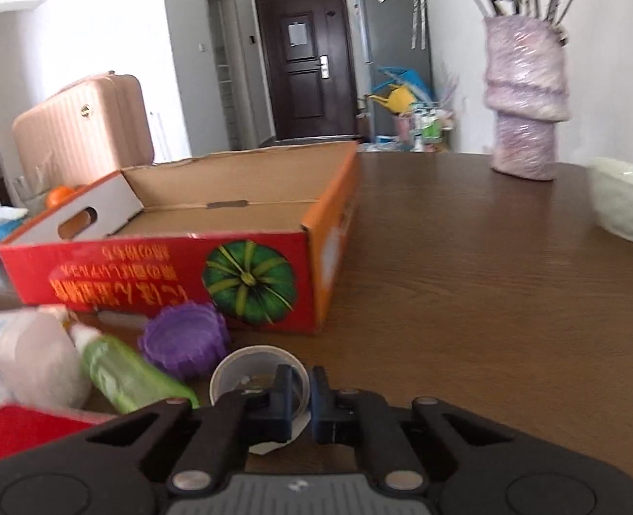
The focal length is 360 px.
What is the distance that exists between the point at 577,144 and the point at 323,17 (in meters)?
4.355

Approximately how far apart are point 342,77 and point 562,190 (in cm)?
442.0

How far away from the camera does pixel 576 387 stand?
14.9 centimetres

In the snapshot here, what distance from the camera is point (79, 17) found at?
2.146 m

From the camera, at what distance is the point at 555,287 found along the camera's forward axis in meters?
0.227

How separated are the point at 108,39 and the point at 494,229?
3.285m

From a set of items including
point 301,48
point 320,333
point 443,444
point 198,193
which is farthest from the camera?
point 301,48

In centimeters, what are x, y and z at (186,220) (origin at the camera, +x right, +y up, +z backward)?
(-15.3, 4.6, -40.8)

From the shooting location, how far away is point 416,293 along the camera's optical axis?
0.241 metres

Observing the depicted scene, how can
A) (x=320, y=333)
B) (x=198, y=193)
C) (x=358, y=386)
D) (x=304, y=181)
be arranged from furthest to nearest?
(x=198, y=193)
(x=304, y=181)
(x=320, y=333)
(x=358, y=386)

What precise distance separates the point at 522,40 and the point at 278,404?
1.657 ft

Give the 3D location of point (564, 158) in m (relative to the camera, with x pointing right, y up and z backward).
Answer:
(0.551, 0.232, -0.643)

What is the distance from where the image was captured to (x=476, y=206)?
1.208 ft

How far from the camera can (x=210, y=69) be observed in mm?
2990

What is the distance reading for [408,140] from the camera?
2.200 metres

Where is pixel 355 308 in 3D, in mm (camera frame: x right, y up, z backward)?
(26, -33, -233)

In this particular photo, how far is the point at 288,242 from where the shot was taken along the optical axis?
0.182m

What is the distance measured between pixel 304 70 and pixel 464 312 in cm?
474.6

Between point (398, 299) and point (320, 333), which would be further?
point (398, 299)

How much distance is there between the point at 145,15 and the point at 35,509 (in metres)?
3.182

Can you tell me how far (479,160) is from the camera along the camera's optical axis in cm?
53.6

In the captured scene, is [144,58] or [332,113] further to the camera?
[332,113]

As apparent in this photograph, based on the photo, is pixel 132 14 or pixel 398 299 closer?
pixel 398 299
